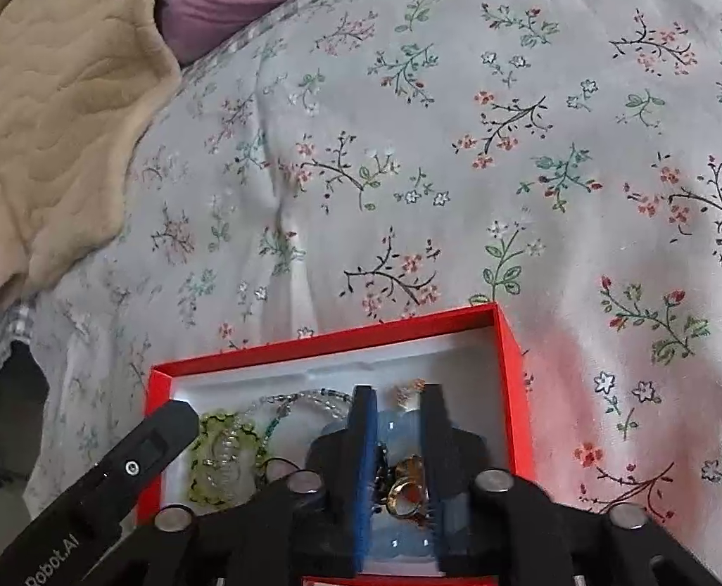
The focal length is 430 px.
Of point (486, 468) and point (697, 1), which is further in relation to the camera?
point (697, 1)

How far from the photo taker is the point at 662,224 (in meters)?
0.16

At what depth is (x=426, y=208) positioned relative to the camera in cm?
23.0

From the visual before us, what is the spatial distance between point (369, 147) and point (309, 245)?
0.07 m

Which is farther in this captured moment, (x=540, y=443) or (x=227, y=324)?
(x=227, y=324)

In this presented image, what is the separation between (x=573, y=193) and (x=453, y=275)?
71 millimetres

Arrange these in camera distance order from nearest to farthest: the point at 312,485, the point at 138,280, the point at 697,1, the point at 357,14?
the point at 312,485 → the point at 697,1 → the point at 357,14 → the point at 138,280

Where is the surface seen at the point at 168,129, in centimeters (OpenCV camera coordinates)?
(-19.3, -15.9, 37.9)

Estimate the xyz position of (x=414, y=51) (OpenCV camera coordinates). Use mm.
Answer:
(32, -158, 250)

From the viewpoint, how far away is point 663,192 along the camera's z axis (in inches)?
6.34

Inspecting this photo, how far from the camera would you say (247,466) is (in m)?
0.18

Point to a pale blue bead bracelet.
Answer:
[400, 550]

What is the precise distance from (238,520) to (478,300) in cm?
15.1

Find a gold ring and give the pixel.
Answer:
[404,491]

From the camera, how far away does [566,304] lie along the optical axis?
17.4 cm

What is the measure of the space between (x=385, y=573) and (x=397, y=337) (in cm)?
8.5

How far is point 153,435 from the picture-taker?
0.14 metres

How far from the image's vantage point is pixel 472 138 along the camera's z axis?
0.23m

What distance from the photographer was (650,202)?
0.16m
